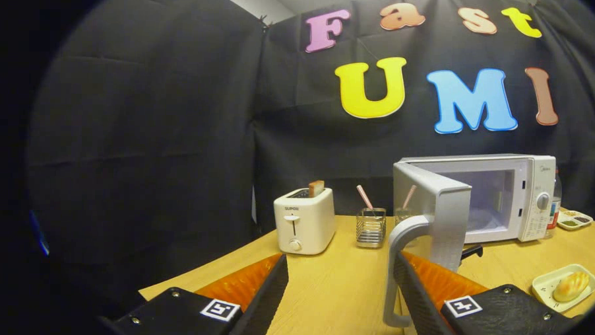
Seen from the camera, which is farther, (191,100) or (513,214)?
(191,100)

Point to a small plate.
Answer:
[546, 288]

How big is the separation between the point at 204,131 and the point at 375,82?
73.2cm

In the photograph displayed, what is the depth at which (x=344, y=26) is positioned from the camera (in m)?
0.840

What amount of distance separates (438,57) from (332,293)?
3.220 feet

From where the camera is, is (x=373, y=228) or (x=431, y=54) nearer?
(x=373, y=228)

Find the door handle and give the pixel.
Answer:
[390, 298]

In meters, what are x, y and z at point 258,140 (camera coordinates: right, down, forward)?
(-0.190, -0.149, 1.032)

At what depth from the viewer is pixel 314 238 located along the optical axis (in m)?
0.509

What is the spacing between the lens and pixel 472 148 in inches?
23.45

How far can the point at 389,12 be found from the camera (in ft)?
2.360

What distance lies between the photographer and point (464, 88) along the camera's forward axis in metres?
0.586

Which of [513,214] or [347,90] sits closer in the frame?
[513,214]

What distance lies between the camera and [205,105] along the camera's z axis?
0.823 meters

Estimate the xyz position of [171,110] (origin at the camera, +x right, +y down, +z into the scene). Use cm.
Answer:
(-49.4, -24.5, 70.1)

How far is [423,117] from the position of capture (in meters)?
0.691

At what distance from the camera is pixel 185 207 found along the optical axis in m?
0.756

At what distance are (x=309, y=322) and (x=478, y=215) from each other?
0.548 metres

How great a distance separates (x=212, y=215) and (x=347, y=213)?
1.874 ft
